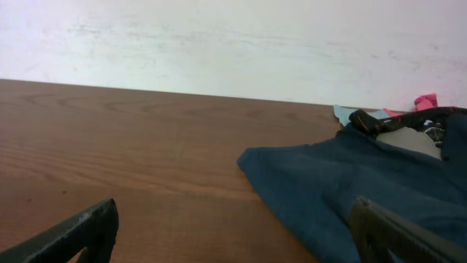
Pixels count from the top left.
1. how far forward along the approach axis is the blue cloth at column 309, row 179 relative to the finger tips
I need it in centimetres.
19.7
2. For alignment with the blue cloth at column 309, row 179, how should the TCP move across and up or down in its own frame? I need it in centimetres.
10.6 to the right / 12.5 down
